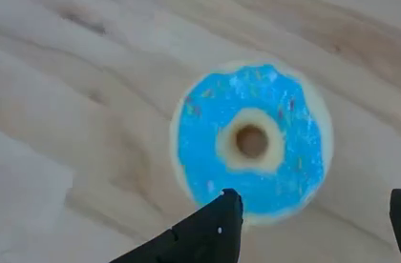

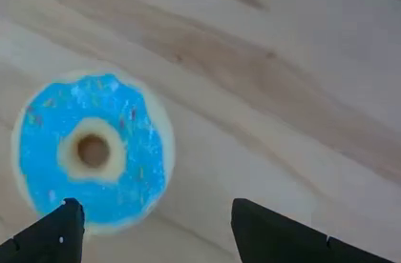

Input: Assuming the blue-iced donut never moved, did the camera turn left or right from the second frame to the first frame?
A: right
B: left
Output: B: left
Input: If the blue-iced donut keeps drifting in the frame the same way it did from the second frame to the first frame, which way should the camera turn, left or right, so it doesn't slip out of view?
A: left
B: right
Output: B: right
